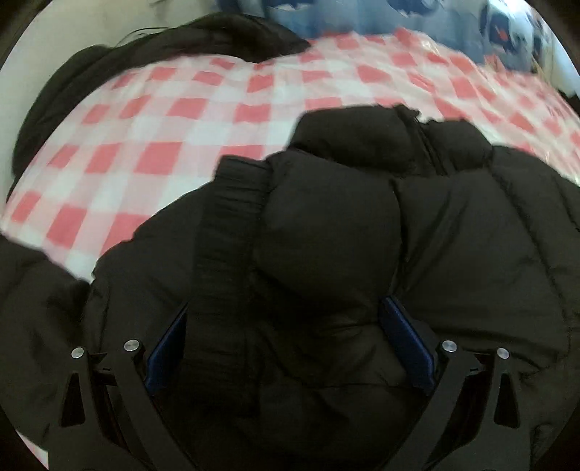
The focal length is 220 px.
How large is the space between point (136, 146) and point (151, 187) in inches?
3.60

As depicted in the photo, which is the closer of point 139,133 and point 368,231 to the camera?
point 368,231

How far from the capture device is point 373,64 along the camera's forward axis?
0.357m

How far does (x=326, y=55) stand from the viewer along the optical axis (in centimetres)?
40.7

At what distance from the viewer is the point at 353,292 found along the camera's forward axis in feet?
0.351

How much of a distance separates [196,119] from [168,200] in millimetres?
160

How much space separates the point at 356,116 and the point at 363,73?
285mm

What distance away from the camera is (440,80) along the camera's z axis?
1.001 feet

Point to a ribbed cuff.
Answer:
(225, 236)

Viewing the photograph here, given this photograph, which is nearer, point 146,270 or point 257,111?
point 146,270

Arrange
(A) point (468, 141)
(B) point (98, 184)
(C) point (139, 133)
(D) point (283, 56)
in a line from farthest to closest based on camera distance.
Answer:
(D) point (283, 56), (C) point (139, 133), (B) point (98, 184), (A) point (468, 141)

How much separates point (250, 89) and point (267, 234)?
0.385m

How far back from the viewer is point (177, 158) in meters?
0.264

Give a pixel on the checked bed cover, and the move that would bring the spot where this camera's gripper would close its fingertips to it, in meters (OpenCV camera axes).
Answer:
(163, 120), offset (-0.200, -0.223, 0.155)

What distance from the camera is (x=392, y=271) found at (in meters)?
0.120

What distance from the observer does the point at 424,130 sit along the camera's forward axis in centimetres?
18.7

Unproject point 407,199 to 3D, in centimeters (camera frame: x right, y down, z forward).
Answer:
(8.0, -2.5, 13.3)

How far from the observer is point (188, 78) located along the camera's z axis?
337mm

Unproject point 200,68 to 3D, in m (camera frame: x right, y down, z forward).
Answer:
(-0.192, -0.374, 0.365)
